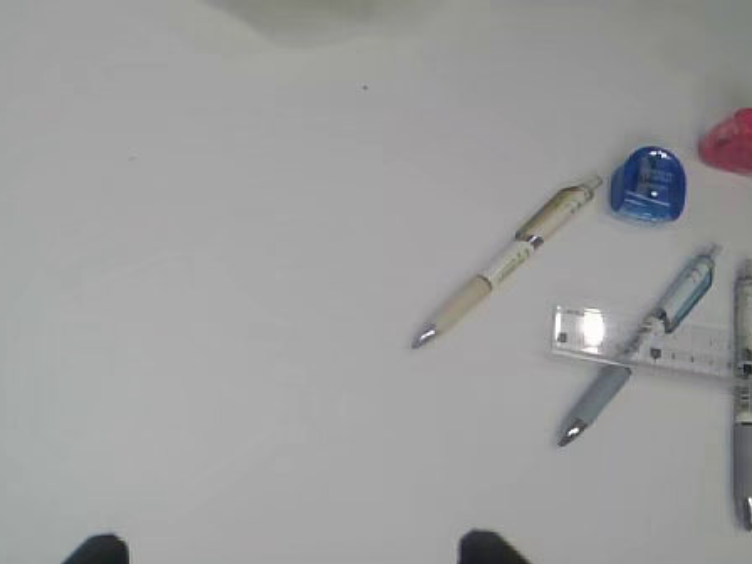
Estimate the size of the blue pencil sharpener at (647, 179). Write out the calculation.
Actual span ≈ 4.2 cm
Edges: (647, 146), (647, 222)
Span in pixels = 222 - 146 = 76 px
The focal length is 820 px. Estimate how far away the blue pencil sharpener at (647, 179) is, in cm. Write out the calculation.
Distance from the camera = focal length * actual span / span in pixels = 820 * 4.2 / 76 = 45.3 cm
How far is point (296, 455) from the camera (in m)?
0.428
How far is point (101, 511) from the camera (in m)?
0.416
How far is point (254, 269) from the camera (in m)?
0.452
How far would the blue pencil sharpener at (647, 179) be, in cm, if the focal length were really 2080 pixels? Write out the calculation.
Distance from the camera = focal length * actual span / span in pixels = 2080 * 4.2 / 76 = 114.9 cm
